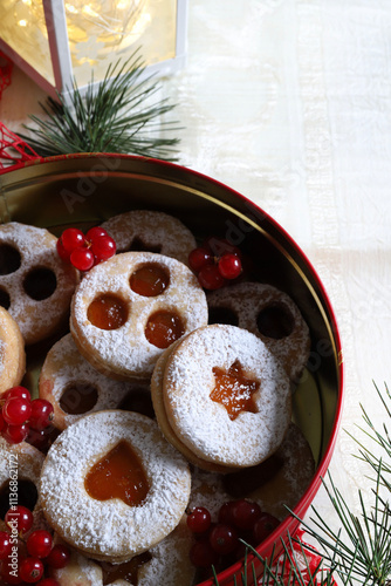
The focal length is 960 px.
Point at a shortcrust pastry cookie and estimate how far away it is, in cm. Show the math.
Location: (114, 485)
Edge pixels: (109, 410), (118, 561)
Size in pixels = sqrt((118 - 109)**2 + (561 - 410)**2) = 151 px
Physical size ~ 5.7 cm
Distance from the camera = focal length * physical size / size in pixels = 960 * 5.7 / 151 = 36.2 cm
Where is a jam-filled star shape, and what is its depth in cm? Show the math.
Location: (234, 390)
Edge pixels: (218, 367), (245, 410)
Size in pixels = sqrt((245 - 218)**2 + (410 - 367)**2) = 51 px
Physical size ~ 2.0 cm
Distance from the camera = focal length * physical size / size in pixels = 960 * 2.0 / 51 = 37.6 cm
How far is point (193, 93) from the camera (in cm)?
51.2
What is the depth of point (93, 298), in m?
0.393
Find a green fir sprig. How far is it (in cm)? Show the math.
Location: (107, 117)
Edge pixels: (25, 128), (173, 107)
Size in pixels = sqrt((173 - 25)**2 + (128 - 107)**2) = 149 px
Physical size ~ 7.4 cm
Distance from the camera = focal length * physical size / size in pixels = 960 * 7.4 / 149 = 47.7 cm
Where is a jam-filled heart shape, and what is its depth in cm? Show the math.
Location: (118, 476)
Edge pixels: (86, 476), (146, 478)
Size in pixels = sqrt((146 - 86)**2 + (478 - 476)**2) = 60 px
Physical size ~ 2.3 cm
Distance from the camera = focal length * physical size / size in pixels = 960 * 2.3 / 60 = 36.8 cm
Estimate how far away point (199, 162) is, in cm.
48.9
